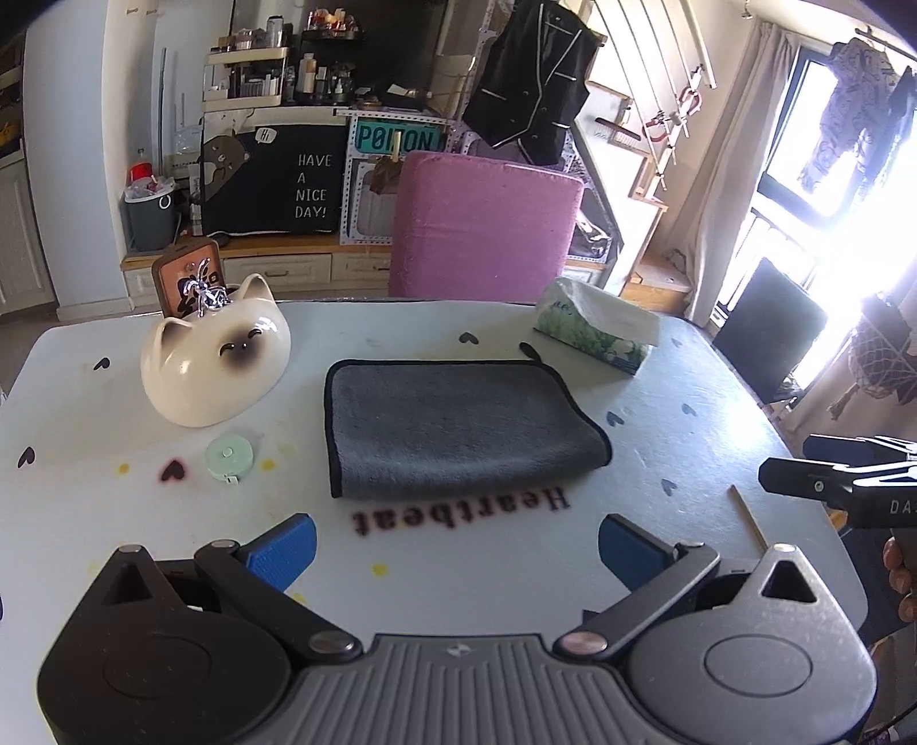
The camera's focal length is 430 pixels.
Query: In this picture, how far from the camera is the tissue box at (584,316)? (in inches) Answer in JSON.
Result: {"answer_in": 21.8}
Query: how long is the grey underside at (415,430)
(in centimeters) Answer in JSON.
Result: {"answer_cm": 28.5}
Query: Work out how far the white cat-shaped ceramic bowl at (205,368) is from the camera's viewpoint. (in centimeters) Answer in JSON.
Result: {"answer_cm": 35.5}
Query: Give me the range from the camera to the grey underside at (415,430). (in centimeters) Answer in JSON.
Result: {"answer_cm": 44.0}
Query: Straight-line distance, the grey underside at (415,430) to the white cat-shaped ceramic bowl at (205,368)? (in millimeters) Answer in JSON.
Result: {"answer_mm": 223}
